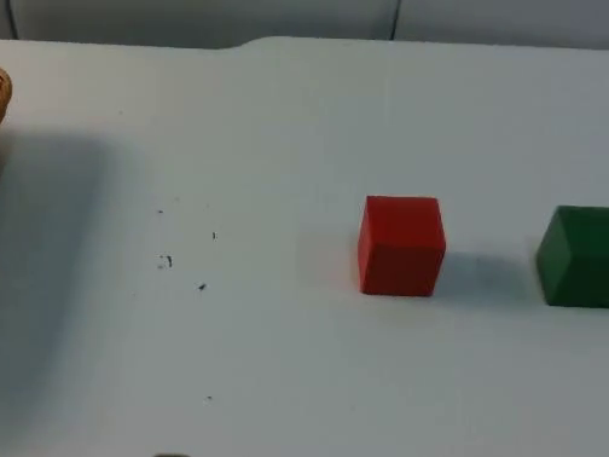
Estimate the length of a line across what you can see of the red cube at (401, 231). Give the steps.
True span ≈ 6.8 cm
Edges: (400, 295), (403, 197)
Apparent span = √((403 − 400)² + (295 − 197)²) = 98 px
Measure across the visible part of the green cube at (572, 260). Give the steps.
True span ≈ 6.8 cm
Edges: (572, 206), (572, 306)
Apparent span = 306 − 206 = 100 px
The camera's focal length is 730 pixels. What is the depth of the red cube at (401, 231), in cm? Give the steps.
Depth = focal length × true span / apparent span = 730 × 6.8 / 98 = 50.7 cm
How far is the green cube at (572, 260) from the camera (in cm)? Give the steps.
Depth = focal length × true span / apparent span = 730 × 6.8 / 100 = 49.6 cm
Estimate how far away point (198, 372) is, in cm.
48.4
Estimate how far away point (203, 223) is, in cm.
58.3
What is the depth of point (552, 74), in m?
0.719
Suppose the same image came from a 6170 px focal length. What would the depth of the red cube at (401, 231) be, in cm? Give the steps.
Depth = focal length × true span / apparent span = 6170 × 6.8 / 98 = 428.1 cm
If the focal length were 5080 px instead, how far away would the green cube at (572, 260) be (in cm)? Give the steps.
Depth = focal length × true span / apparent span = 5080 × 6.8 / 100 = 345.4 cm
